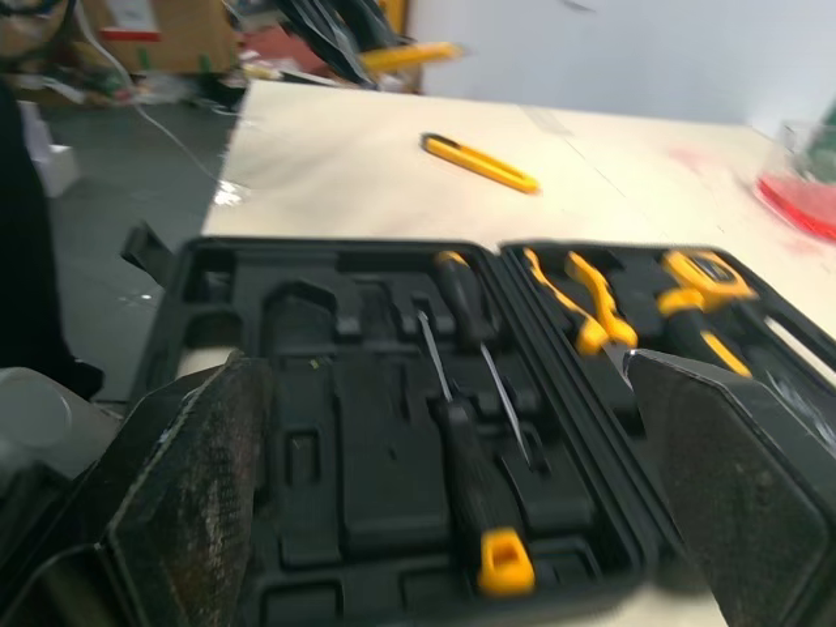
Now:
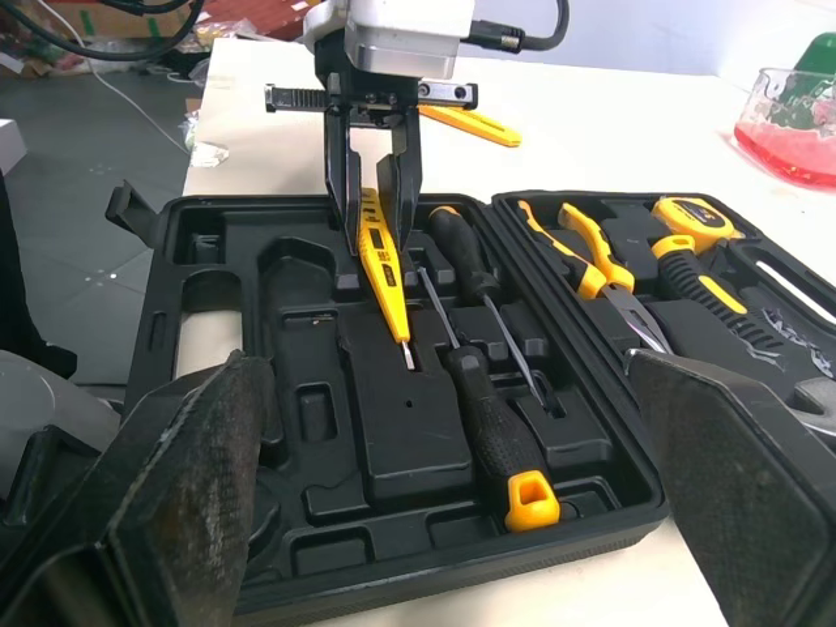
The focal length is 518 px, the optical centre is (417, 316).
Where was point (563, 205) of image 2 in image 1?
[570, 255]
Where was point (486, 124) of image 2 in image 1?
[504, 170]
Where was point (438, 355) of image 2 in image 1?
[427, 405]
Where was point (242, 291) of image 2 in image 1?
[243, 332]
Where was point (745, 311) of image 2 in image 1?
[748, 373]
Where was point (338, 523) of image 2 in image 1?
[311, 572]
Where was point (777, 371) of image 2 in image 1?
hidden
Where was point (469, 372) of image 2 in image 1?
[456, 424]
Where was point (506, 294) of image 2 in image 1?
[503, 345]
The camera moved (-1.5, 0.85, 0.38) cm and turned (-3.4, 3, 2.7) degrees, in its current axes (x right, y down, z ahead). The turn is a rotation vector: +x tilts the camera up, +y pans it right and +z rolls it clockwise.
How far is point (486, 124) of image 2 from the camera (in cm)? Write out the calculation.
Same point in image 1: (504, 170)
Lens distortion: small
Corrected for the turn = (504, 170) rotated by (3.4, -3, -2.7) degrees = (470, 134)
Shift in x = 470 − 486 = -16 px
Pixels from centre = 470 − 417 = 53 px
Depth = (focal length × move right − pixels from centre × move ahead) ÷ shift = (518 × (-1.5) − 53 × 0.38) ÷ (-16) = (-777 − 20.14) ÷ (-16) = -797.14 ÷ (-16) = 49.8 cm
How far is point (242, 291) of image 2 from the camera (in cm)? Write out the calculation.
Same point in image 1: (243, 332)
Lens distortion: small
Corrected for the turn = (243, 332) rotated by (3.4, -3, -2.7) degrees = (213, 310)
Shift in x = 213 − 242 = -29 px
Pixels from centre = 213 − 417 = -204 px
Depth = (focal length × move right − pixels from centre × move ahead) ÷ shift = (518 × (-1.5) − (-204) × 0.38) ÷ (-29) = (-777 − (-77.52)) ÷ (-29) = -699.48 ÷ (-29) = 24.1 cm
